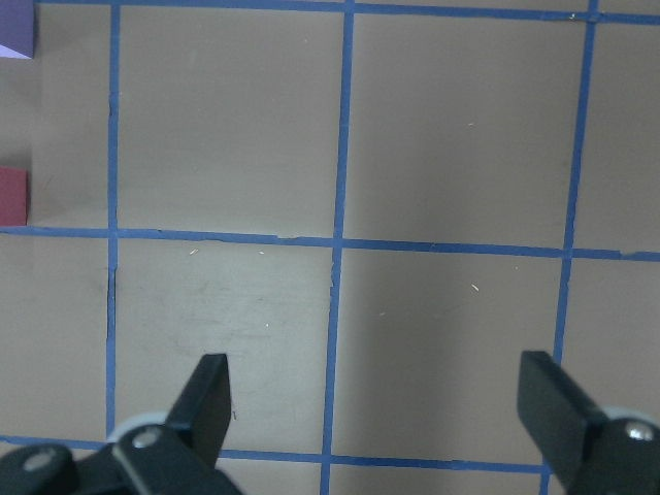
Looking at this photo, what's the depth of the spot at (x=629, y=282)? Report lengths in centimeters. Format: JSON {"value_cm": 50.3}
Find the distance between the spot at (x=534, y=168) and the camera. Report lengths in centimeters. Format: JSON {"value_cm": 49.4}
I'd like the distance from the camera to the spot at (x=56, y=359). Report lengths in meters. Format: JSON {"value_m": 0.524}
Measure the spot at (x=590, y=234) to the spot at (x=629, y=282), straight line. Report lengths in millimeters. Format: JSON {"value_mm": 66}
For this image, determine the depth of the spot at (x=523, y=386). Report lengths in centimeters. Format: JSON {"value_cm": 14.1}
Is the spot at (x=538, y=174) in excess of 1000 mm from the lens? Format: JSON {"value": false}
